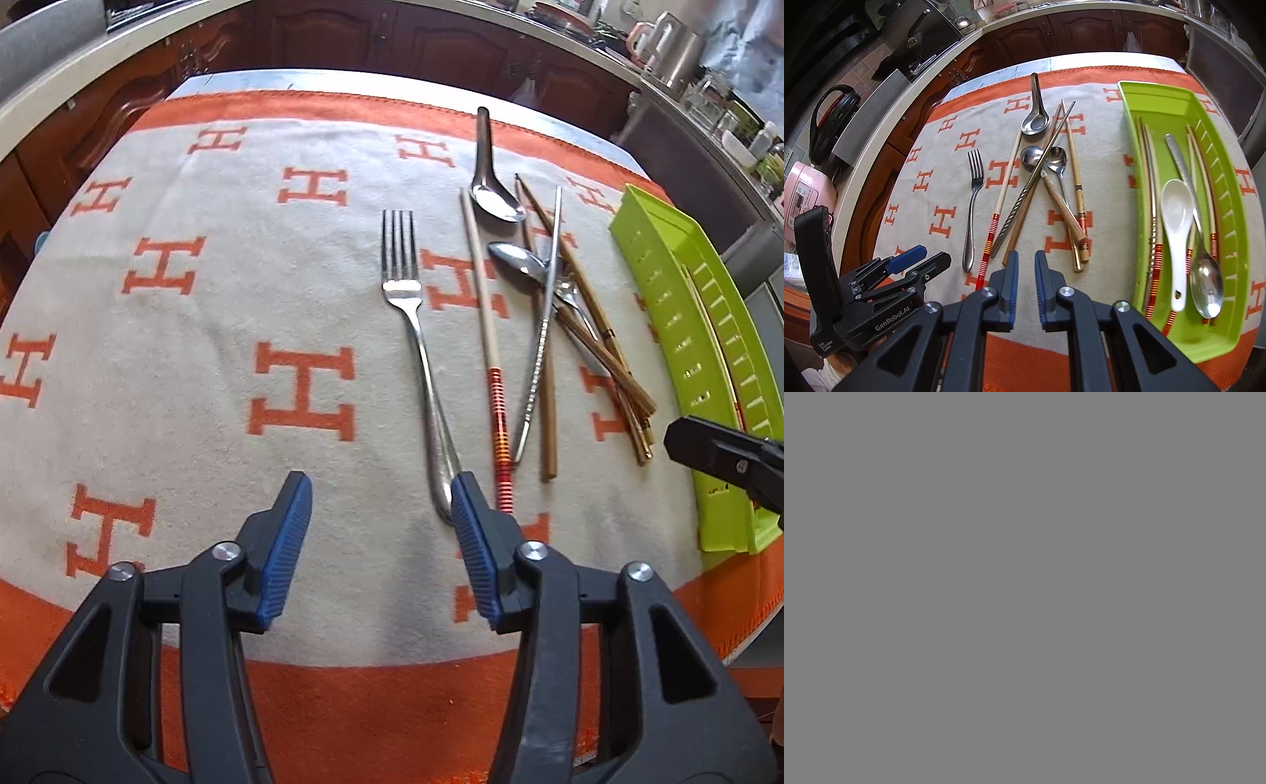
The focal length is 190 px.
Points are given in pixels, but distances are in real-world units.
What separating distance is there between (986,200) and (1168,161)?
227 millimetres

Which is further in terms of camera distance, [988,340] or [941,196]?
[941,196]

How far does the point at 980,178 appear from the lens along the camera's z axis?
0.25 meters

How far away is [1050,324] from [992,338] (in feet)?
0.44

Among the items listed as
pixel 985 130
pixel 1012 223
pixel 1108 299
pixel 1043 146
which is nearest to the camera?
pixel 1108 299

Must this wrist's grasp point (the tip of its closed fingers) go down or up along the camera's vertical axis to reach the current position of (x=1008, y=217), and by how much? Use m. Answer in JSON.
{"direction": "up", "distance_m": 0.026}

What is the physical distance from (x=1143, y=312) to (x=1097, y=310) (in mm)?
94

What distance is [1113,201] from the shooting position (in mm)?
172

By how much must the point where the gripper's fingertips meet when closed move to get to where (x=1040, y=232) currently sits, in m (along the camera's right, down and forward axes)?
(0.014, -0.011, 0.058)

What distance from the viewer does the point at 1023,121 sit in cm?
26.6

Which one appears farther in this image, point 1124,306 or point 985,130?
point 985,130

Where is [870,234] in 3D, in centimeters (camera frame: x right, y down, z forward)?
(-42.2, 7.1, 36.6)

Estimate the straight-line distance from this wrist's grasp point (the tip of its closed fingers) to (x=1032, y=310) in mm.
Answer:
68

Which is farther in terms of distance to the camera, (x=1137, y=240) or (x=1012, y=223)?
(x=1012, y=223)

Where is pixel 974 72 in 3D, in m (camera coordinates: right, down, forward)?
(-0.238, -0.637, 0.669)

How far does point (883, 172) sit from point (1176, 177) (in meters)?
0.61

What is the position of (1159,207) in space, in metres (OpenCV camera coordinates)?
(0.127, -0.001, 0.141)

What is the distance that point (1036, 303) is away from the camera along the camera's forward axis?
160 millimetres

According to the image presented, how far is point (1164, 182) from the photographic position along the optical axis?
0.15 metres

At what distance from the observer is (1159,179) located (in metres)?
0.16

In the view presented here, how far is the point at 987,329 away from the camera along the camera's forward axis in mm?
66

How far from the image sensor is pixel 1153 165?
16.2 cm

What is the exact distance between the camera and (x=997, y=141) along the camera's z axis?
0.872 feet

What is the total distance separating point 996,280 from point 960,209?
166mm

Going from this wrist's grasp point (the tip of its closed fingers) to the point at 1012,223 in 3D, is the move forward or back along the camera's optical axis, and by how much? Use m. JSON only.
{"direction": "forward", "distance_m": 0.072}

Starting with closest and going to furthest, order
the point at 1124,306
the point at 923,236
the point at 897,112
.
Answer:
the point at 1124,306 < the point at 923,236 < the point at 897,112

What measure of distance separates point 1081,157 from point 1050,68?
0.28 meters
